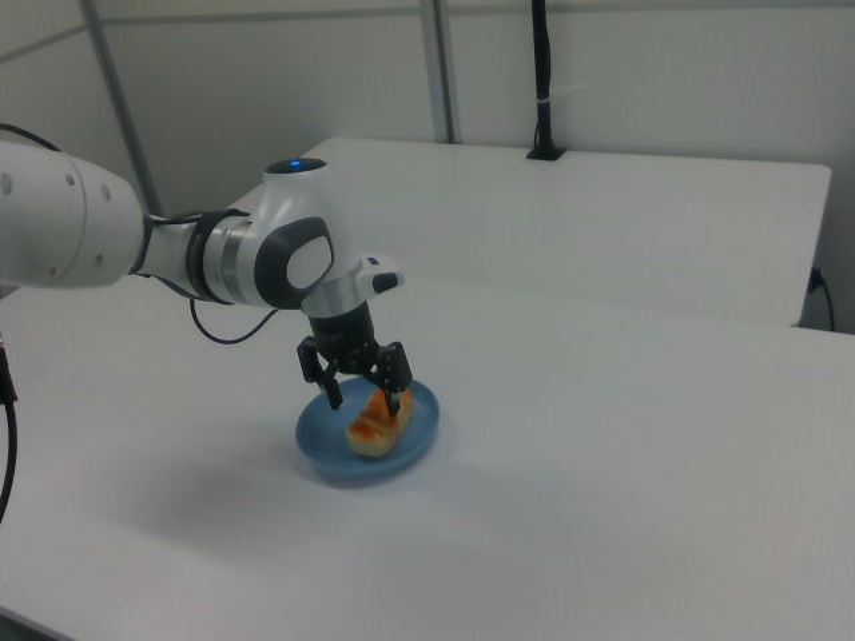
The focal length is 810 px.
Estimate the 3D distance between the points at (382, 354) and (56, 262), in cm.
45.3
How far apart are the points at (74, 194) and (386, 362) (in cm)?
46.2
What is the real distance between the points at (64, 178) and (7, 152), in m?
0.042
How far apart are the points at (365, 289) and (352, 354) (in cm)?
10.0
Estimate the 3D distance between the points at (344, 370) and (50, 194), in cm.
49.3
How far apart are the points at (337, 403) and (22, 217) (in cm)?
56.5
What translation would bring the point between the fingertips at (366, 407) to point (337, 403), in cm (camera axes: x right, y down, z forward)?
-4.1, -0.4, 1.4
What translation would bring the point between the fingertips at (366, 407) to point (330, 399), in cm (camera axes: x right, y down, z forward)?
-4.8, -1.0, 0.2
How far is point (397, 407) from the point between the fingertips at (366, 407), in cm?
5.3
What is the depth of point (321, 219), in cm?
88.8
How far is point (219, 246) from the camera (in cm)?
84.7
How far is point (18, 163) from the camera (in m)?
0.592
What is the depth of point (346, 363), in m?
1.027
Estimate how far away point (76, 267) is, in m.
0.638
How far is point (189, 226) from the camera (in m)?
0.878
